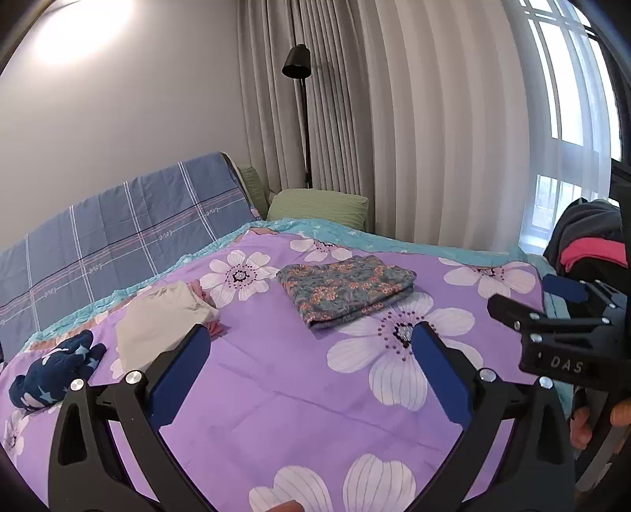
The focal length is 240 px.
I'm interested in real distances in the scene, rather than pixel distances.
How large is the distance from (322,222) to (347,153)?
382mm

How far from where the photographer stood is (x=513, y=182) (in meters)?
0.624

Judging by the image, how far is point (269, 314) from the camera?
464 mm

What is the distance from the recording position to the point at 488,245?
2.607ft

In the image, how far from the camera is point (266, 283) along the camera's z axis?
641mm

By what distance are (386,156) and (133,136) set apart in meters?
1.343

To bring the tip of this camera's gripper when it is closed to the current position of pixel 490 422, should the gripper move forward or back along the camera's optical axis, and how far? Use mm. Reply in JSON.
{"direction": "back", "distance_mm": 90}

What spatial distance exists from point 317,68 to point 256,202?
2.643 ft

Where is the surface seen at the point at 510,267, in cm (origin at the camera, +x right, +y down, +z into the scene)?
(46.1, 2.5, 42.8)

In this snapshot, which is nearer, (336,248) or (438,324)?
(438,324)

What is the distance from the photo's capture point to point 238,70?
1276 millimetres

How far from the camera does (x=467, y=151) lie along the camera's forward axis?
0.732 m

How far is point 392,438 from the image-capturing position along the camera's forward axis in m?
0.209

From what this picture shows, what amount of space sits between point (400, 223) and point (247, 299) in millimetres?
823

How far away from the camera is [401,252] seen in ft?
2.127

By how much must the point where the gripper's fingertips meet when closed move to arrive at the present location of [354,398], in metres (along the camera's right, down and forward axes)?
(0.052, 0.143, 0.134)

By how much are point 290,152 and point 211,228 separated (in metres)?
0.633

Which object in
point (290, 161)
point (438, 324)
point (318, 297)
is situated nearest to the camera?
point (438, 324)

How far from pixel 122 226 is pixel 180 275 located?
47.7 centimetres

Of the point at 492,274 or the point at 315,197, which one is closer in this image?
the point at 492,274

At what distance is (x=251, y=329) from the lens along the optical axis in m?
0.420

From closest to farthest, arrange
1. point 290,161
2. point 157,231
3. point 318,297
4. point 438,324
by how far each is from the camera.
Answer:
point 438,324 → point 318,297 → point 157,231 → point 290,161

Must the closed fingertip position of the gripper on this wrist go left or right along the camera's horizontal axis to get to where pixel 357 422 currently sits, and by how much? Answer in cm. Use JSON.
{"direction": "right", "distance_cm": 5.2}

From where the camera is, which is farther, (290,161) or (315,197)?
(290,161)

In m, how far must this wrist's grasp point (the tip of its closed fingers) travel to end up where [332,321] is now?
0.265

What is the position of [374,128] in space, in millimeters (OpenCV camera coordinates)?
(274, -576, 961)

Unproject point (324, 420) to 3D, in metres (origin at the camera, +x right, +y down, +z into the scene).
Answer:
(0.013, 0.196, 0.243)
